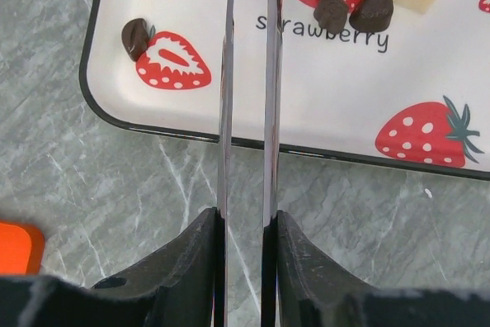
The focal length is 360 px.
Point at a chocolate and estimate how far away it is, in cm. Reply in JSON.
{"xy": [344, 9], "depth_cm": 27.5}
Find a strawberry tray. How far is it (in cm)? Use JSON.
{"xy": [344, 92], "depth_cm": 28.1}
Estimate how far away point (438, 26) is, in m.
0.291
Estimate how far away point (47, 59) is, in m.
0.275
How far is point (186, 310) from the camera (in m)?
0.079
